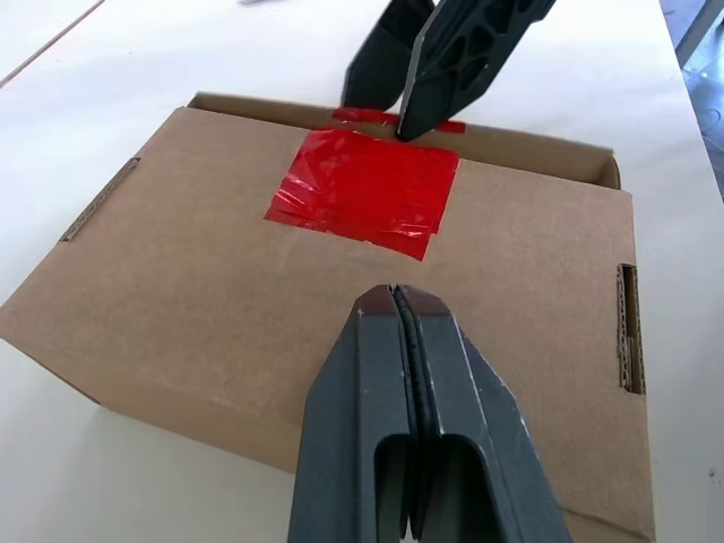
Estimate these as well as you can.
Please provide the camera-relative position of the red tape as an (x, y, z) triple in centimetres, using the convention x forward, y left, z up.

(12.5, 0.2, 2.4)

